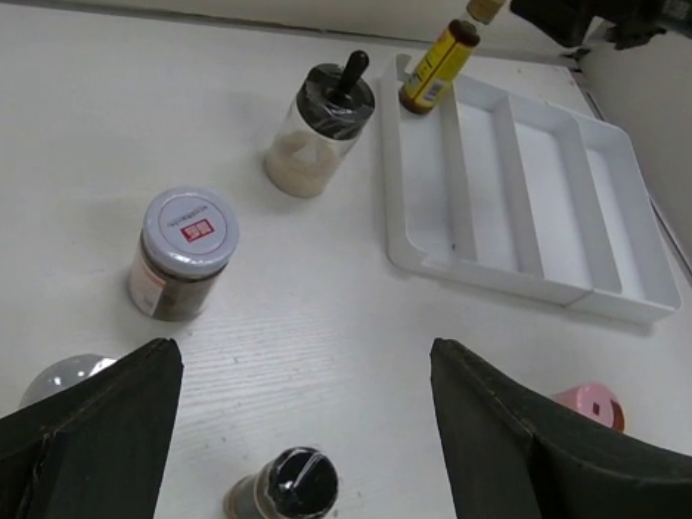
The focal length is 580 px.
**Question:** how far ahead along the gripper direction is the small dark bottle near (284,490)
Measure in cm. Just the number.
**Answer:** 2.8

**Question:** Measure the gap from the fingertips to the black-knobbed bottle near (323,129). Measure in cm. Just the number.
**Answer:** 34.1

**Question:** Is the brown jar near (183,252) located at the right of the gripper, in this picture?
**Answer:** Nope.

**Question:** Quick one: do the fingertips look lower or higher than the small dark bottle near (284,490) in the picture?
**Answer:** Higher.

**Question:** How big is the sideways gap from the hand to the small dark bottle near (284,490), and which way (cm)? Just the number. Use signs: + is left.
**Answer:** 1.7

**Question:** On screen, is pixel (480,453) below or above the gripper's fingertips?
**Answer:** Below.

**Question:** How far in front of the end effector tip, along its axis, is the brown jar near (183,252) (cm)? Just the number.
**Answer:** 16.2

